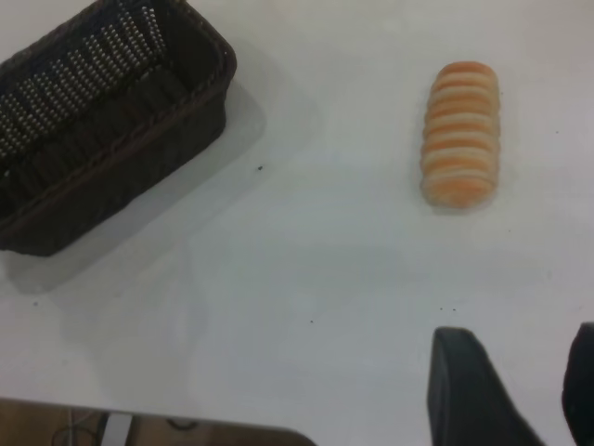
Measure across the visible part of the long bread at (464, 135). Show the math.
Physical size: about 6.3 cm
Endpoints: (422, 135), (499, 135)
Size in the image = 499 - 422 = 77 px
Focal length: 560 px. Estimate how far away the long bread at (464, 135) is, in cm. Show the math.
Distance from the camera = focal length * physical size / size in the image = 560 * 6.3 / 77 = 45.8 cm
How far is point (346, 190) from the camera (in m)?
0.52
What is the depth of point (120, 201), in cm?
54.3
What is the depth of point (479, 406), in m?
0.09
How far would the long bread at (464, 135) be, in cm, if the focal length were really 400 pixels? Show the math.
Distance from the camera = focal length * physical size / size in the image = 400 * 6.3 / 77 = 32.7 cm
